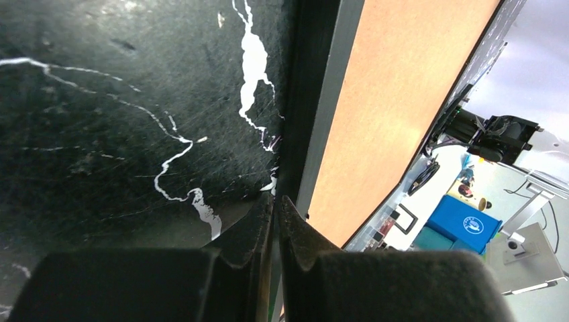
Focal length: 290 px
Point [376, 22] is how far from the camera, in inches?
5.0
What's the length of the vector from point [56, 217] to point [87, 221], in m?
0.009
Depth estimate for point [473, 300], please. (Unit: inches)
1.2
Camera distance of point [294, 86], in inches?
4.5
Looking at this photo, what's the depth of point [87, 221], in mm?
77
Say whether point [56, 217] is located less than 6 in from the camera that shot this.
Yes
